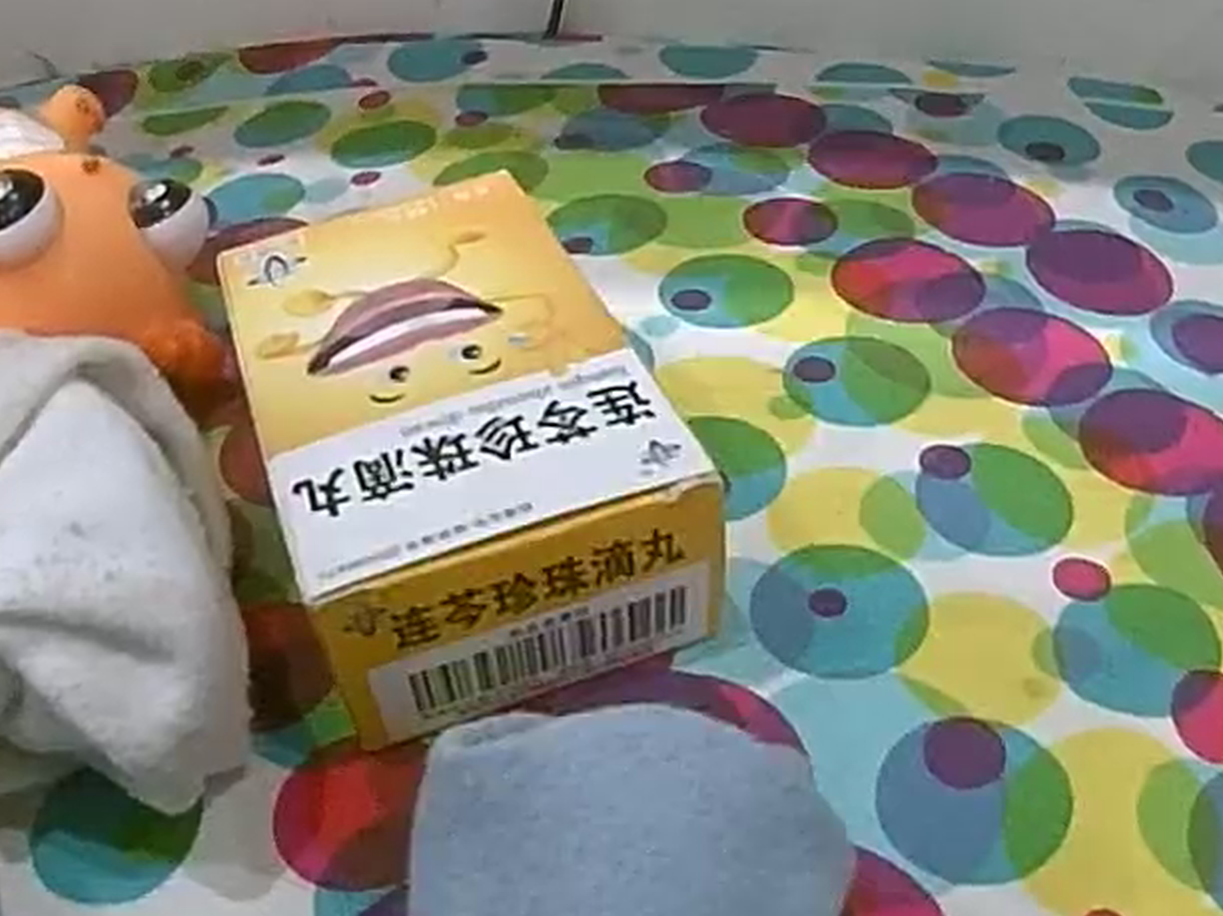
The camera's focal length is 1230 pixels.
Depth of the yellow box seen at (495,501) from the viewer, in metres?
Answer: It's 0.142 m away.
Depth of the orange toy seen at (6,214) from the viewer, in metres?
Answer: It's 0.173 m away.
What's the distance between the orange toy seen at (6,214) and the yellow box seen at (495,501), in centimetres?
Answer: About 10.4 cm apart.
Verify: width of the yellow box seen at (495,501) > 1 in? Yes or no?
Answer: yes
